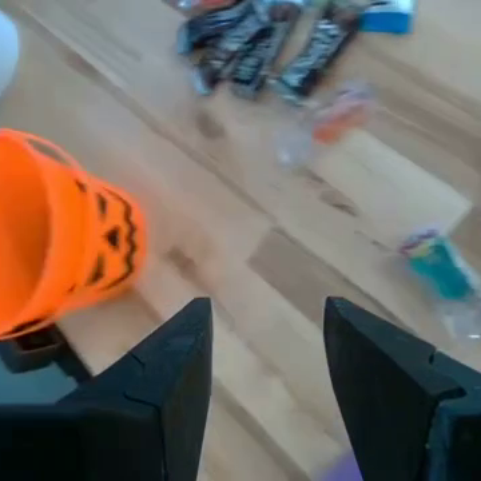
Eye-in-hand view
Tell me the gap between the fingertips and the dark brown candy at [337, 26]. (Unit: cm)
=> 27.4 cm
